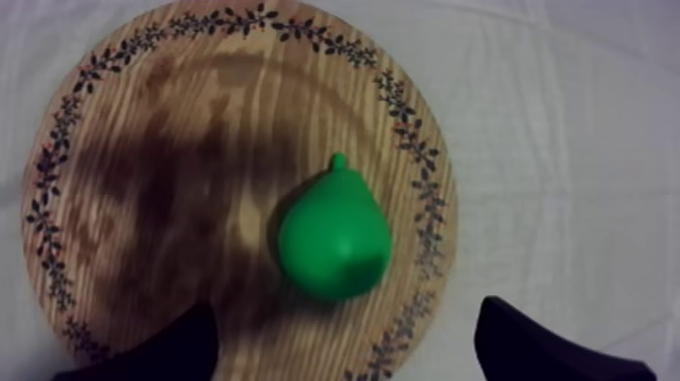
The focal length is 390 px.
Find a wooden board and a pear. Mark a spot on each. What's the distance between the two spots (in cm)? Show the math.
Wooden board: at (206, 110), depth ≈ 25.6 cm
Pear: at (334, 233), depth ≈ 21.6 cm
Difference across the image ≈ 11.9 cm
Depth difference = 25.6 - 21.6 = 4.0 cm
Distance = √(difference across the image² + depth difference²) = √(11.9² + 4.0²) = 12.6 cm
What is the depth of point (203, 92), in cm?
25.7
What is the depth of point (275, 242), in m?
0.260
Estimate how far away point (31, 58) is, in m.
0.225
